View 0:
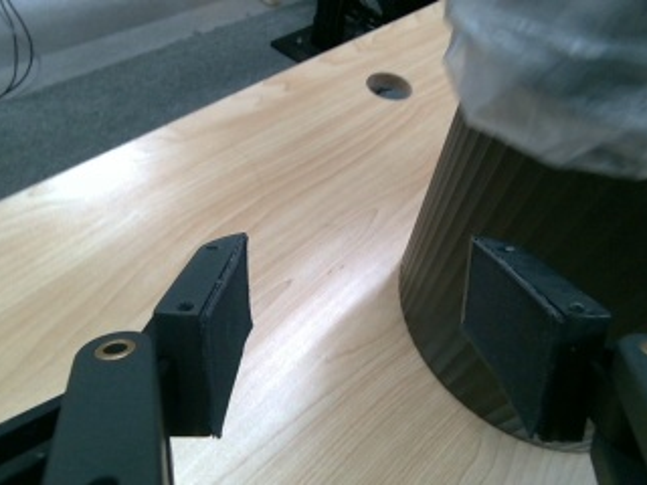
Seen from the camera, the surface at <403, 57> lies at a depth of 50 cm.
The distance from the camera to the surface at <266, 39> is 171 cm.
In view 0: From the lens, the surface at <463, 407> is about 27 cm away.
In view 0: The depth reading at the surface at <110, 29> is 163 cm.
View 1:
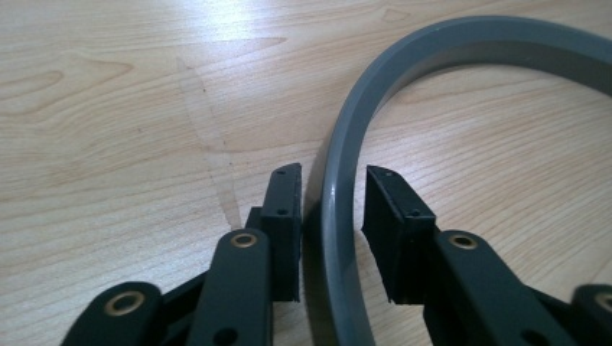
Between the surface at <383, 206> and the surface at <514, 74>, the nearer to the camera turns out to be the surface at <383, 206>.
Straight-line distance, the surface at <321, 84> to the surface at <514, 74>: 12 cm.
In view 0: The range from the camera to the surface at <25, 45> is 150 cm.
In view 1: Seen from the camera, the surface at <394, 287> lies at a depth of 8 cm.
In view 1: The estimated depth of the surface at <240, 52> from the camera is 15 cm.
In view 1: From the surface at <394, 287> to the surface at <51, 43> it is 16 cm.
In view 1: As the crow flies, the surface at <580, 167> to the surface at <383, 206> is 13 cm.
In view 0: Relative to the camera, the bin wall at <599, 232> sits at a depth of 15 cm.
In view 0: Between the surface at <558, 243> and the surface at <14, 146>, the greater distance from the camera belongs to the surface at <14, 146>.
